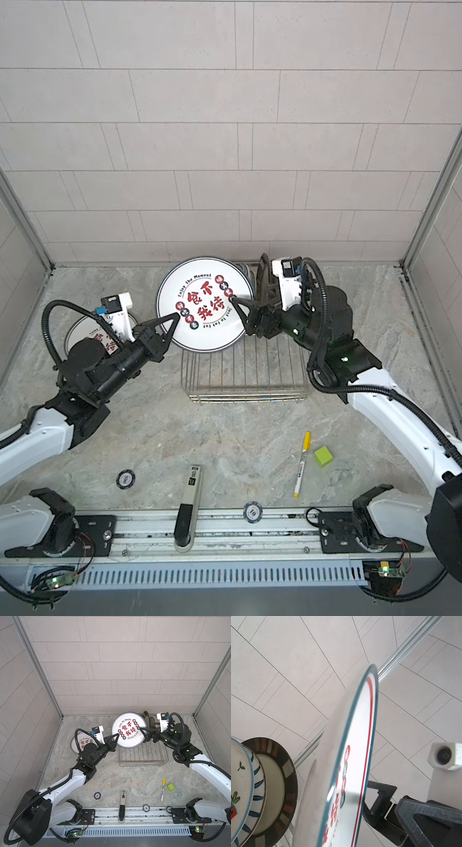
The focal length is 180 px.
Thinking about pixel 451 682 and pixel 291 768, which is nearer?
pixel 291 768

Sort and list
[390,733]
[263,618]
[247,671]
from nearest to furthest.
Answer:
[263,618] → [247,671] → [390,733]

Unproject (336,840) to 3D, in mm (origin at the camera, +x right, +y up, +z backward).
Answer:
(-10, -105, -182)

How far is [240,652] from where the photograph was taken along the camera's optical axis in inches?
16.60

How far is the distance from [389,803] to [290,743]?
22.84 inches

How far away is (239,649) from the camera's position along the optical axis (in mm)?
417

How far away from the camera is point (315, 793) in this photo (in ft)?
0.21

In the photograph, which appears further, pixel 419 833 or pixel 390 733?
pixel 390 733

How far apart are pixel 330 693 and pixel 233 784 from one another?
57.5 centimetres

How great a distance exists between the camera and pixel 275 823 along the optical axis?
29.7 centimetres

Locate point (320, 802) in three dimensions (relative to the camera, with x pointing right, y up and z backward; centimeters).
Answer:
(-0.9, -2.4, -6.2)

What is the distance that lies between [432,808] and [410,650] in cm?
81.9

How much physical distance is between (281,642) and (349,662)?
306 millimetres

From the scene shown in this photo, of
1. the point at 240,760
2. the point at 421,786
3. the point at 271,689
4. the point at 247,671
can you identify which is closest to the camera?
the point at 240,760

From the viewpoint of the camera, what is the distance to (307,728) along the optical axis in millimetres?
807

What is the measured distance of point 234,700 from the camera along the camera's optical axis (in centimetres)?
47.6

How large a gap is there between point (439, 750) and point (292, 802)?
23.1cm

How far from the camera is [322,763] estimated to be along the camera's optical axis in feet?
0.23

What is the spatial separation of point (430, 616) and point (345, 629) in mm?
415

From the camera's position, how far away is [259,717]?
1.896 ft

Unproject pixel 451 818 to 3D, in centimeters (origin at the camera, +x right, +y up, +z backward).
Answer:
(9.1, -7.5, -19.6)

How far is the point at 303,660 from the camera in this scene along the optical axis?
577mm
